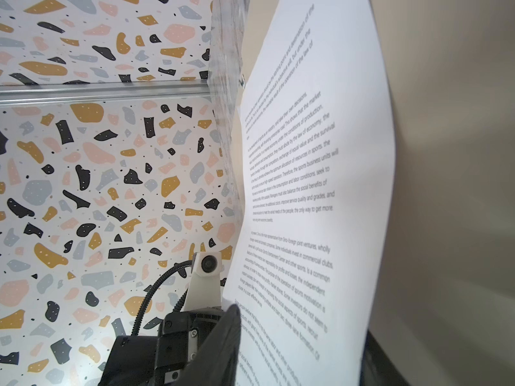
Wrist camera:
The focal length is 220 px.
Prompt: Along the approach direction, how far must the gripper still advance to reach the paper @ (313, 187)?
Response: 0.055 meters in the pointing direction.

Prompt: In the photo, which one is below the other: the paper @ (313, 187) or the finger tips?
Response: In the photo, the finger tips are below the paper @ (313, 187).

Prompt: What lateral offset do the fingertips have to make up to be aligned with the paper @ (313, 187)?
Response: 0.016 meters to the right, roughly.

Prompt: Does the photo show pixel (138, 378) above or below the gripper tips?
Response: Pixel (138, 378) appears below the gripper tips in the photo.

